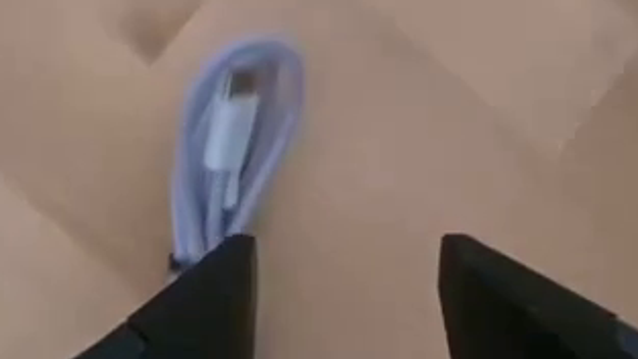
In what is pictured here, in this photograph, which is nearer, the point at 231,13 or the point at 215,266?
the point at 215,266

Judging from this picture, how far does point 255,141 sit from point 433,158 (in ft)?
0.155

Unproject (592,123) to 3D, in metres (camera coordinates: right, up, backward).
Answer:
(0.074, 0.015, -0.180)

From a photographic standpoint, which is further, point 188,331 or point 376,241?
point 376,241

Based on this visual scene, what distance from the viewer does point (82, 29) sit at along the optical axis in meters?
0.169

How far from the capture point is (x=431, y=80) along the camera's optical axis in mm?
177

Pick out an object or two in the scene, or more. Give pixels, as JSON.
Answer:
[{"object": "light grey bundled cable", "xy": [233, 147]}]

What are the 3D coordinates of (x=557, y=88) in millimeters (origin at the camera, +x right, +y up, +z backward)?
(65, 25, -180)

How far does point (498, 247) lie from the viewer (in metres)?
0.178

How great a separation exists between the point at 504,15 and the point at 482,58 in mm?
14

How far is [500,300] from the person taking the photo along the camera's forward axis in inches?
3.30

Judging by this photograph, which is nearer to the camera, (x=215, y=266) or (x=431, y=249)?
(x=215, y=266)

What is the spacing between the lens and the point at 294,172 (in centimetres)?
17.3

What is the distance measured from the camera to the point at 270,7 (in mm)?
173

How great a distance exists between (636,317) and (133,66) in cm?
15.0

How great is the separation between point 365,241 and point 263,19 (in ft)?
0.212

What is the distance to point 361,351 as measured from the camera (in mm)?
175

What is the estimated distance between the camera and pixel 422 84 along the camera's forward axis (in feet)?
0.579
